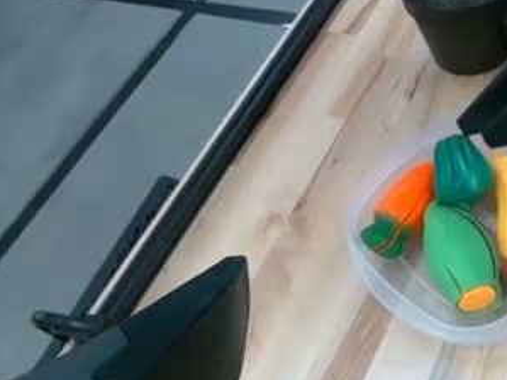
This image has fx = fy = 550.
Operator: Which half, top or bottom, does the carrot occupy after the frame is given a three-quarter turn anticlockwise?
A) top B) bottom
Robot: B
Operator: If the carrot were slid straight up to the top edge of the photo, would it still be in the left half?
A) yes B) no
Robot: B
